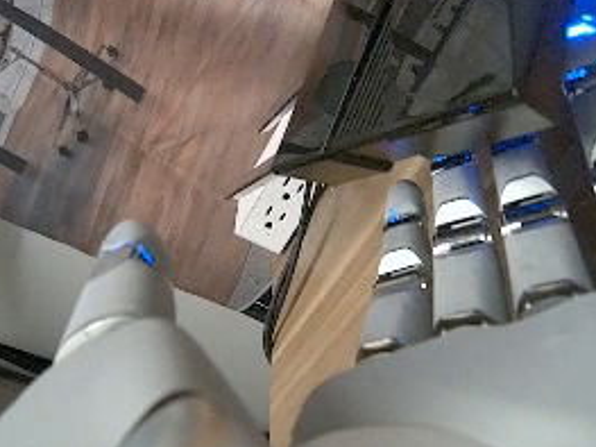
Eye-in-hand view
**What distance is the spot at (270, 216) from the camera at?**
17 inches.

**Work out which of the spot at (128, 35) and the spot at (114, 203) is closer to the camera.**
The spot at (128, 35).

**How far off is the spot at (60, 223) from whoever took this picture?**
22 inches.

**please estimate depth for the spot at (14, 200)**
21 inches.

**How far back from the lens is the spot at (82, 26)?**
18 inches.

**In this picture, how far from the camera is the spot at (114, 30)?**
18 inches.

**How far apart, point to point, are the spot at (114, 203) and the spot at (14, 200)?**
4 inches.

